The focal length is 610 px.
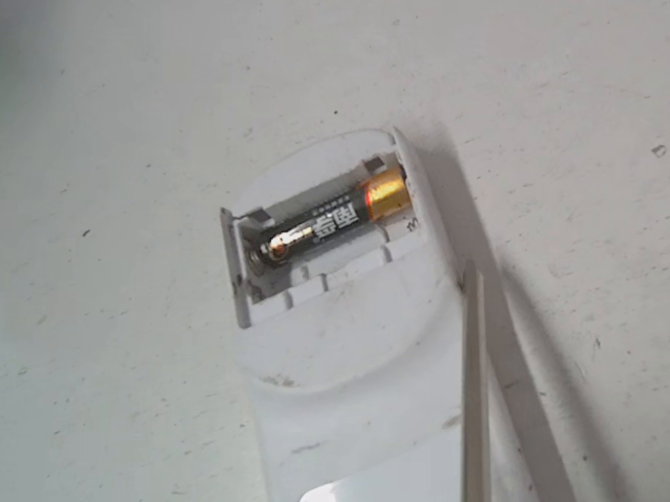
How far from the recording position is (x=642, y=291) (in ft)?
0.42

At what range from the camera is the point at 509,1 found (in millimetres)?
172

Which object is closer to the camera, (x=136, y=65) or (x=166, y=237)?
(x=166, y=237)

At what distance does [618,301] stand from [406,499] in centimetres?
6.2

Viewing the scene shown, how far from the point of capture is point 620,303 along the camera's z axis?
129 mm

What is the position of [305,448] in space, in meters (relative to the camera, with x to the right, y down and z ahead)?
(-0.005, 0.039, 0.133)

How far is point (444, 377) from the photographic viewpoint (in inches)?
4.87

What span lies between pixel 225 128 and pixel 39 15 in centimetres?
11.4

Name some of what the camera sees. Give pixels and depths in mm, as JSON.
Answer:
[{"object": "screwdriver", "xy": [475, 394], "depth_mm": 114}]

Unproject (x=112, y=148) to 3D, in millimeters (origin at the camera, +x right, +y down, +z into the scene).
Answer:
(-69, -31, 215)

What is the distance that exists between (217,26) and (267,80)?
3.5 centimetres

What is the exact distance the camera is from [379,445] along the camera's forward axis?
0.12 m

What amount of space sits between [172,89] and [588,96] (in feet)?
0.45

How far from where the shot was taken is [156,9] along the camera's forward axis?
23.4cm

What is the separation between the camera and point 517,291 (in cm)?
14.0

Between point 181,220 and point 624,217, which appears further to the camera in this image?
point 181,220

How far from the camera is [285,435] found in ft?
0.45

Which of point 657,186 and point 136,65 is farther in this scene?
point 136,65
